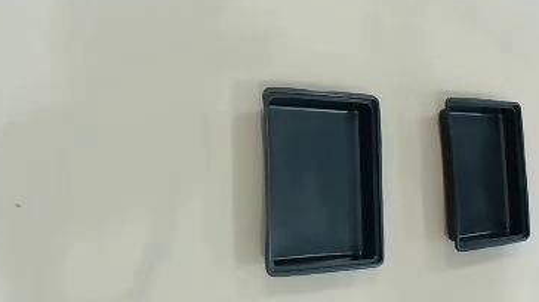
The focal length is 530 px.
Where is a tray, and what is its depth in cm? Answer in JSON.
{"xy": [322, 135], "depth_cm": 58.5}
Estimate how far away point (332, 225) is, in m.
0.590
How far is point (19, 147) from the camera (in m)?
0.447
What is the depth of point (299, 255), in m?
0.573
